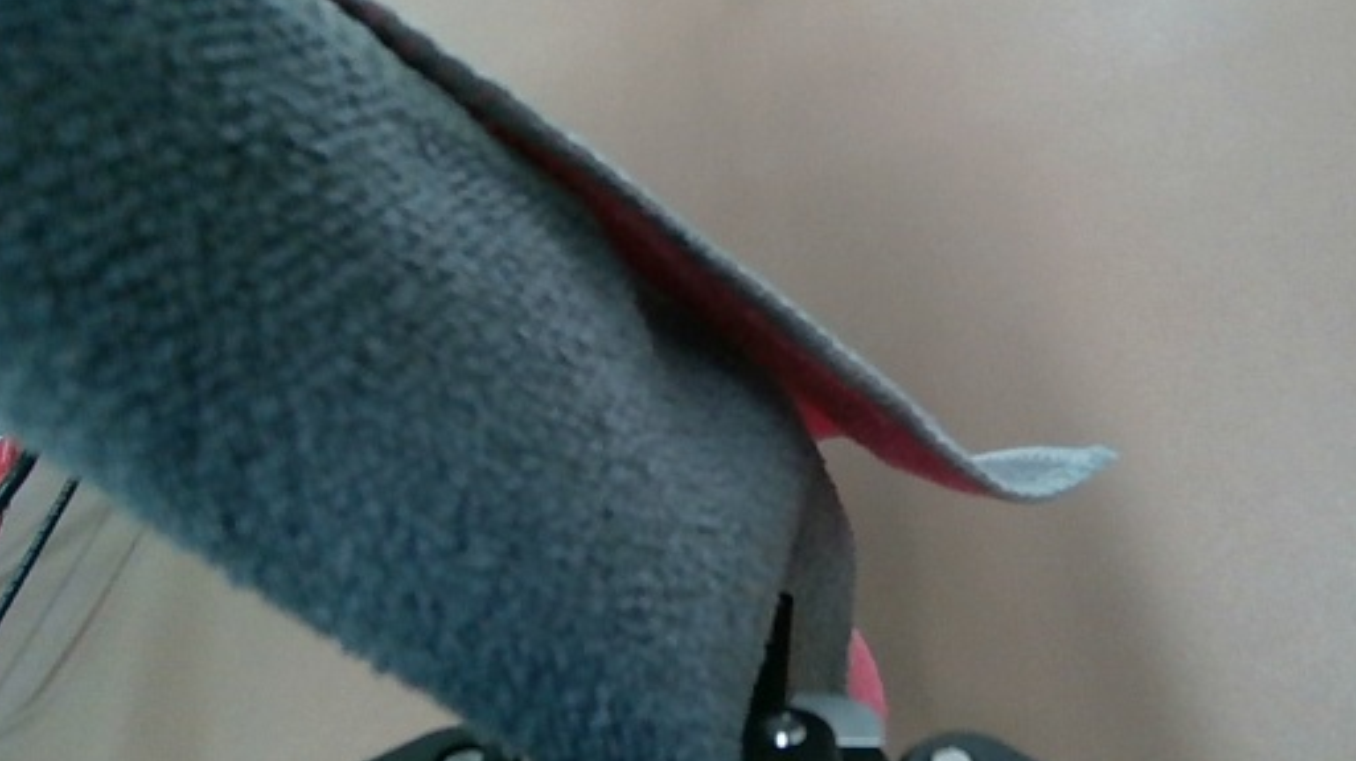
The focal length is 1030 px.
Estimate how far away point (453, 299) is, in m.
0.10
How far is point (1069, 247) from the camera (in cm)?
47.9
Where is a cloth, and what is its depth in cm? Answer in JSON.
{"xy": [360, 387], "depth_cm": 9.1}
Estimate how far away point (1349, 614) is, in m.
0.35
